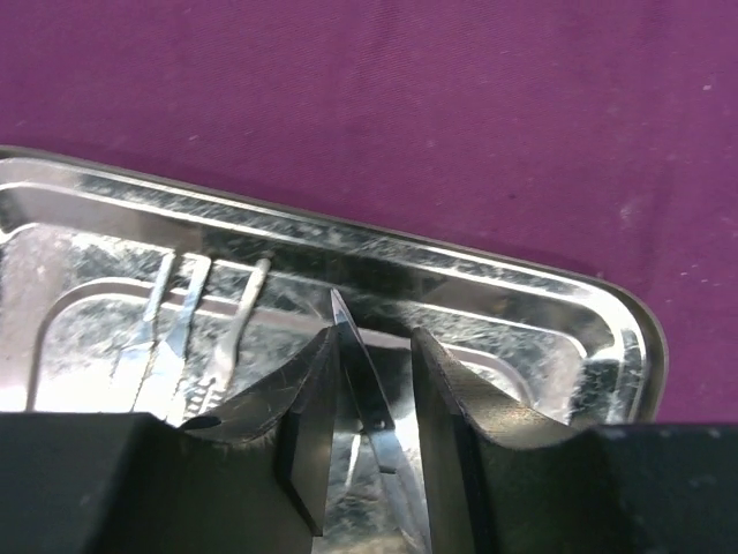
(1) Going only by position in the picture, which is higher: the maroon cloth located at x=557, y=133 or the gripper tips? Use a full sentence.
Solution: The maroon cloth located at x=557, y=133 is higher in the picture.
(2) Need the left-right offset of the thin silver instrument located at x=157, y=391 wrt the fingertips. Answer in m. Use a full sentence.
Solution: Centering the tool tip on the thin silver instrument located at x=157, y=391 calls for a sideways translation of 0.073 m left.
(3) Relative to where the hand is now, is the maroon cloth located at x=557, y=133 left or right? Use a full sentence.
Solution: Relative to the gripper, the maroon cloth located at x=557, y=133 is on the right.
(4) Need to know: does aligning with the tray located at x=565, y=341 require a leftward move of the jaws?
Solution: nope
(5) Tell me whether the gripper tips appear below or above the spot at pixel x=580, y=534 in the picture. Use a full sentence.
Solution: In the picture, the gripper tips are above the spot at pixel x=580, y=534.
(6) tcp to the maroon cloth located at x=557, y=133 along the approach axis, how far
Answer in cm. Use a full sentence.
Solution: Only counting the approach direction, the maroon cloth located at x=557, y=133 is forward of the fingertip plane by 5.5 cm.
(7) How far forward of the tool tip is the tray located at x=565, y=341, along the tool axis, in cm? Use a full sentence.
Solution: The forward distance from the fingertips along the gripper's axis to the tray located at x=565, y=341 is 0.6 cm.
